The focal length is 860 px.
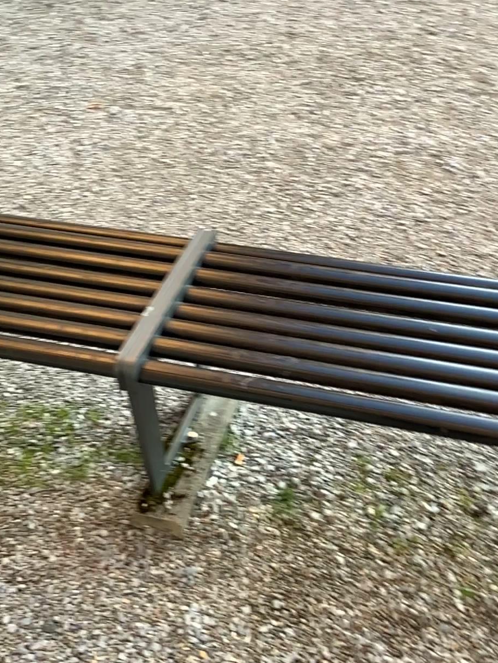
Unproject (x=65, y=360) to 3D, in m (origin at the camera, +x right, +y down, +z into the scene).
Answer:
(-0.36, 0.06, 1.69)

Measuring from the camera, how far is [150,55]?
4.48 meters

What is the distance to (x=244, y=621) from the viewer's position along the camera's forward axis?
5.82 feet

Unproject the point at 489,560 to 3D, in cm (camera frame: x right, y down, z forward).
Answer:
(51, 49, 187)

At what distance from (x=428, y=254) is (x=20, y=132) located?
192 cm

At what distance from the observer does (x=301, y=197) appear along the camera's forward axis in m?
3.19

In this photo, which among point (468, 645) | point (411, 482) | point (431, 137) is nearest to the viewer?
point (468, 645)

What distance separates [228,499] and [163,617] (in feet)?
1.10

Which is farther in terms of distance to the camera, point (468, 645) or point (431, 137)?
point (431, 137)

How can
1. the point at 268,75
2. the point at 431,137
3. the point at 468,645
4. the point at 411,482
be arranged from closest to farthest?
1. the point at 468,645
2. the point at 411,482
3. the point at 431,137
4. the point at 268,75

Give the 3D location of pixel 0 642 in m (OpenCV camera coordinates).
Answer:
(-0.49, 0.61, 1.74)

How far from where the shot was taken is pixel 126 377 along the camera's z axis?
5.52 ft

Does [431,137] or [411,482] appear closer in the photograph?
[411,482]

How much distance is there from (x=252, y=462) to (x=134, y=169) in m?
1.70

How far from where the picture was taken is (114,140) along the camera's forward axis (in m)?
3.64

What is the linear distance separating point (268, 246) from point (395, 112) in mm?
1268

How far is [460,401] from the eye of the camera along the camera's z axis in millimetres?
1582

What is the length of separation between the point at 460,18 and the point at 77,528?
13.3 ft

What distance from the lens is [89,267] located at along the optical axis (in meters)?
1.96

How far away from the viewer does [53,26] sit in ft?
16.1

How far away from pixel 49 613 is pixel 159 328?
0.62 m

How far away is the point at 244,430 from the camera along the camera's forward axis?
2193mm
